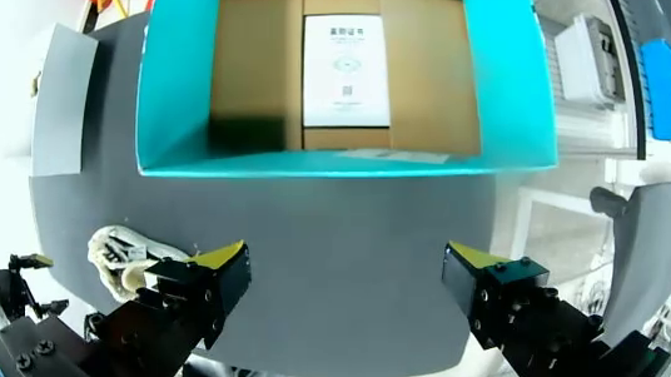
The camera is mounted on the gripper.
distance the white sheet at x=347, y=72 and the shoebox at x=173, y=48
About 226 mm.
